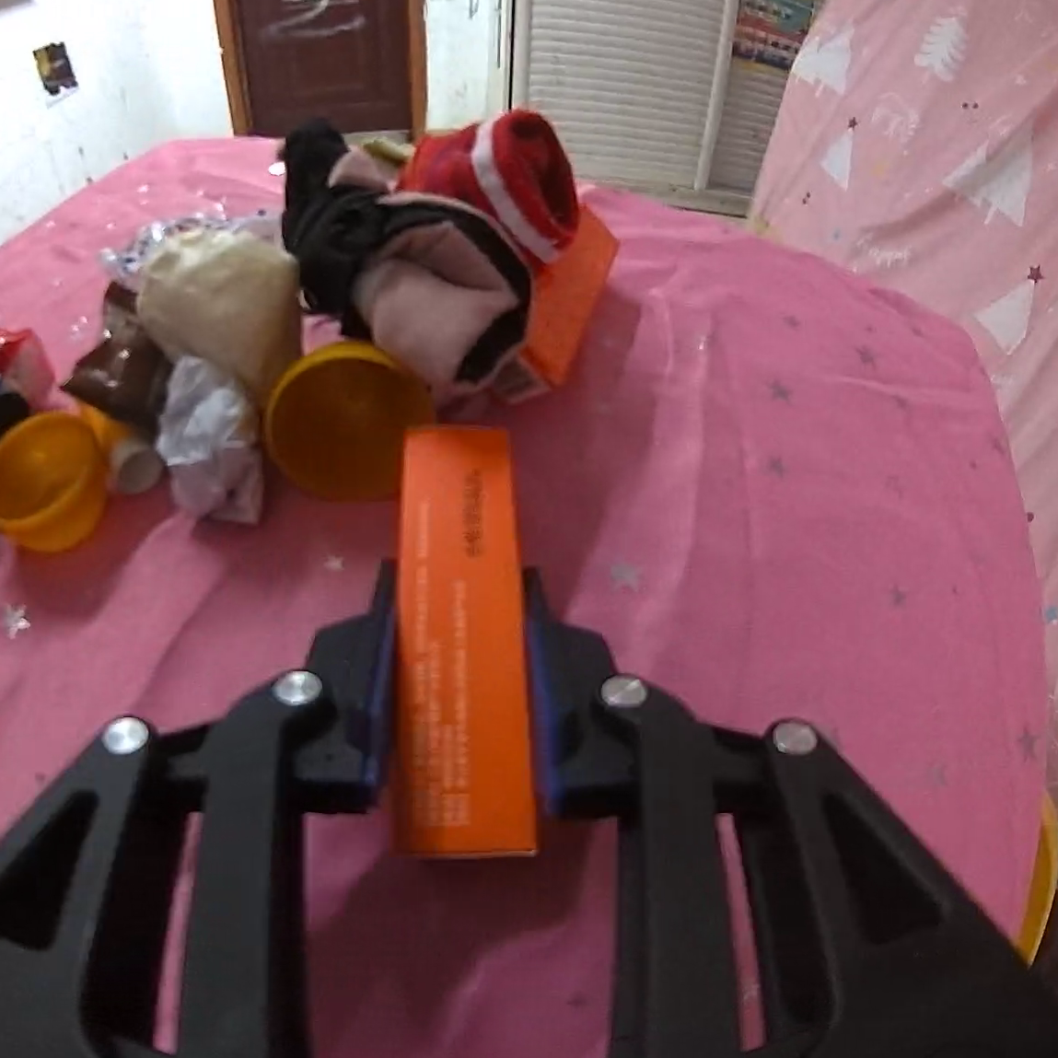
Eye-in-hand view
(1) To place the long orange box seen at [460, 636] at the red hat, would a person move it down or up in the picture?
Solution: Up.
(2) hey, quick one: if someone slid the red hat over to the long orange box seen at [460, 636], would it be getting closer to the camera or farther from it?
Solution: Closer.
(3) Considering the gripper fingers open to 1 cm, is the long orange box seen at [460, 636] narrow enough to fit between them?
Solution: No.
